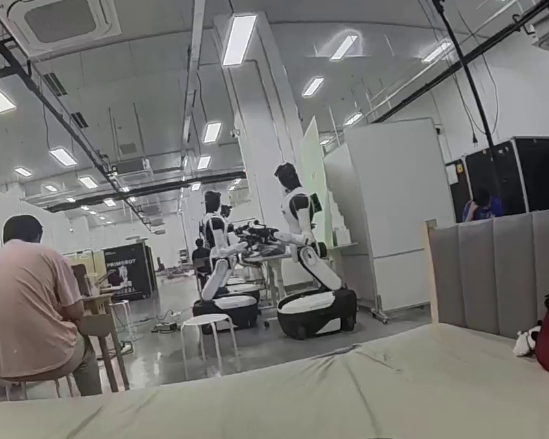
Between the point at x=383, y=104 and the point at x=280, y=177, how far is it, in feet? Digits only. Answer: 22.3
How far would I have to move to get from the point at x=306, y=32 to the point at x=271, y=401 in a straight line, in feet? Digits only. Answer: 25.3
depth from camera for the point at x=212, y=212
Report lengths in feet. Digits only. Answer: 13.4
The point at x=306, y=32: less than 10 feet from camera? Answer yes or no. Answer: No
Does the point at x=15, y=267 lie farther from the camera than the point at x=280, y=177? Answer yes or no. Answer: No
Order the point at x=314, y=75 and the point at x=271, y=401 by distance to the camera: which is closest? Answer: point at x=271, y=401
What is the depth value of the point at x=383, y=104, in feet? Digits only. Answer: 29.9
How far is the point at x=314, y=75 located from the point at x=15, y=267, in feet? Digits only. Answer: 26.0
